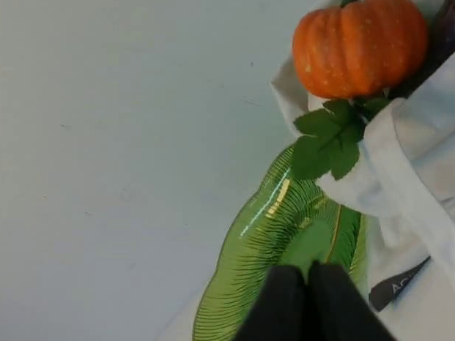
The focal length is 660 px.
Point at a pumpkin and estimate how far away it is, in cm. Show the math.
Position in the image: (360, 37)
Edges: (317, 9), (401, 80)
Span in pixels = sqrt((401 - 317)^2 + (80 - 9)^2) = 110 px
True span ≈ 7.6 cm
Distance from the camera = focal length * true span / span in pixels = 660 * 7.6 / 110 = 45.6 cm
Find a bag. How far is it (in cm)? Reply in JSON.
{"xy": [451, 136], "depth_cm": 41.5}
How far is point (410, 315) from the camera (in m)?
0.432
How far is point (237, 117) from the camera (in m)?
0.646
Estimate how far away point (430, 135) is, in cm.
40.7
